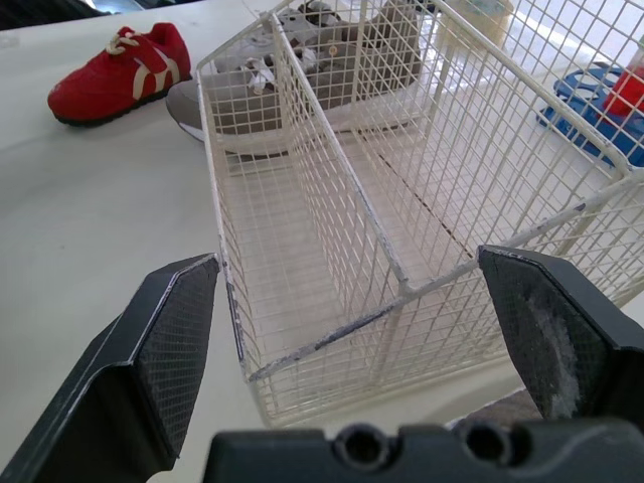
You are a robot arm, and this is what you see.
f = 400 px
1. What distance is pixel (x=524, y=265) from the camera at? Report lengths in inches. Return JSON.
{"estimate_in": 3}
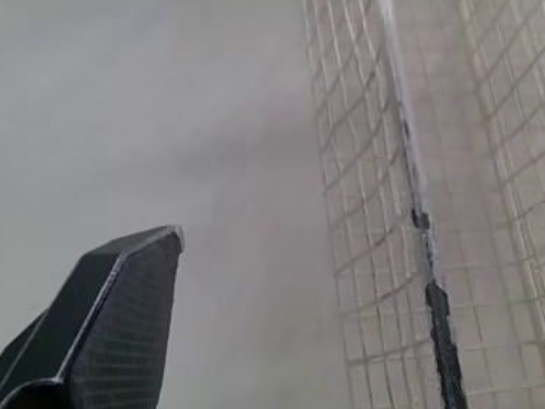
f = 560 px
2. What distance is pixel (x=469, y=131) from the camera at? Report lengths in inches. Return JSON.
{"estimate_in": 9}
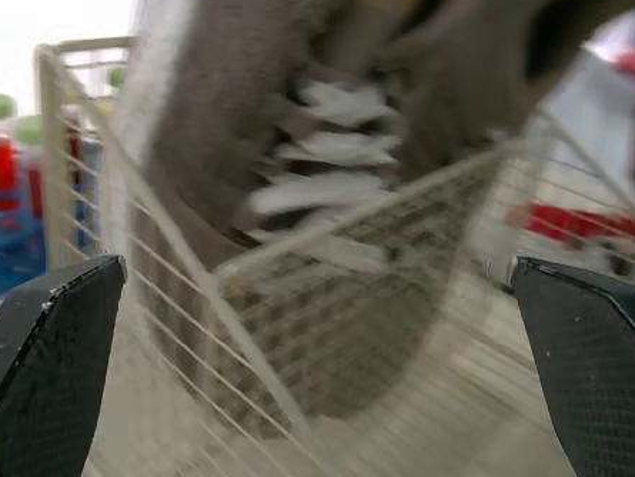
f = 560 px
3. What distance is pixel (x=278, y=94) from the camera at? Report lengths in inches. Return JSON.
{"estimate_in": 6}
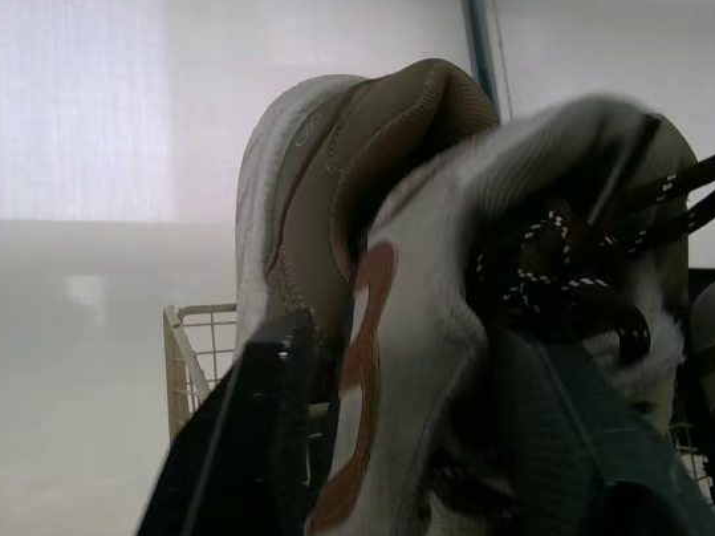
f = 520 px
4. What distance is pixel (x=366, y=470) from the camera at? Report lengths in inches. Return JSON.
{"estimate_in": 4}
